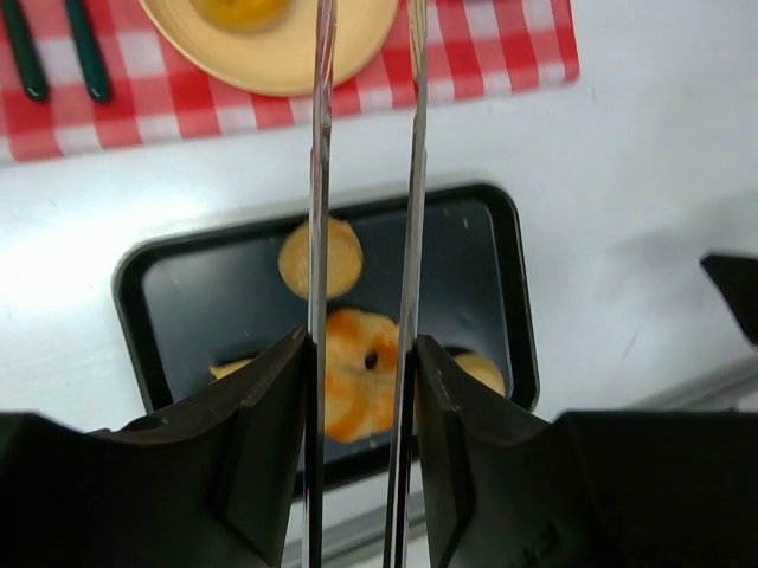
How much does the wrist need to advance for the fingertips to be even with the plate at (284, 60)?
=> 279 mm.
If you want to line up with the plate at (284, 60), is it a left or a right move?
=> Left.
